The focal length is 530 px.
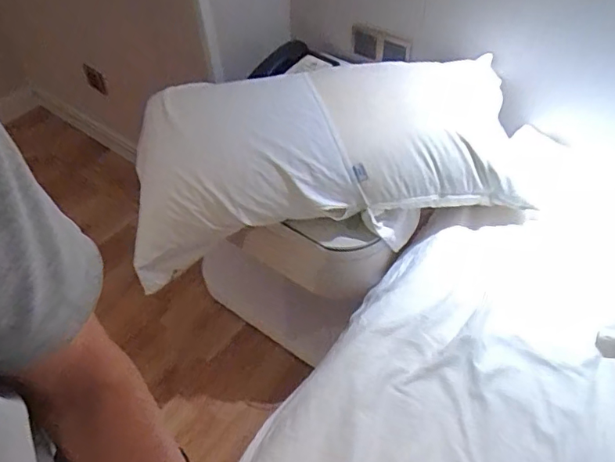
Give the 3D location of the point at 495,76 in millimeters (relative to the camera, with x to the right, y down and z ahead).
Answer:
(428, -352, 1195)

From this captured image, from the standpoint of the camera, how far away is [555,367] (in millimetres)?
843

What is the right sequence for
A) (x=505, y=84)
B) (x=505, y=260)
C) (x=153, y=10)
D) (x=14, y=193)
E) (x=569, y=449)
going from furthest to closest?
1. (x=153, y=10)
2. (x=505, y=84)
3. (x=505, y=260)
4. (x=569, y=449)
5. (x=14, y=193)

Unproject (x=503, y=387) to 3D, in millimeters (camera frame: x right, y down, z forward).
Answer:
(309, 246, 828)

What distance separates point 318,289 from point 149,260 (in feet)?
1.199

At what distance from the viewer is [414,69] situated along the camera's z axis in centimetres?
114.9

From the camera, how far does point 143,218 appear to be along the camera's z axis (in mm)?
1028

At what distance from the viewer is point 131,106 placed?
1757 mm

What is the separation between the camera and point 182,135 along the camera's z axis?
1.046 m

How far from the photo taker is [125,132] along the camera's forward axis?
6.156ft

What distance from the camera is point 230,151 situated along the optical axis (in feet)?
3.221

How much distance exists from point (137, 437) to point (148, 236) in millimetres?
694

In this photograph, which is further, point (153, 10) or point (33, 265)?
point (153, 10)

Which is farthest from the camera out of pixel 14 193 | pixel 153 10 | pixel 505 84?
pixel 153 10

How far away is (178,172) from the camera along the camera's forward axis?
96.8 centimetres

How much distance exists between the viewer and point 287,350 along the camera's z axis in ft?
4.958

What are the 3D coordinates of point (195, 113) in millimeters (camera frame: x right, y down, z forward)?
(-230, -241, 1076)

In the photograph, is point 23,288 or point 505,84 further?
point 505,84

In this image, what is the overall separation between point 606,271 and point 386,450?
0.623 m

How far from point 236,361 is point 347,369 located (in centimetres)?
80.4

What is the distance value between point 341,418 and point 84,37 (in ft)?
4.818

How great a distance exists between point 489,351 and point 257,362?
0.856 meters
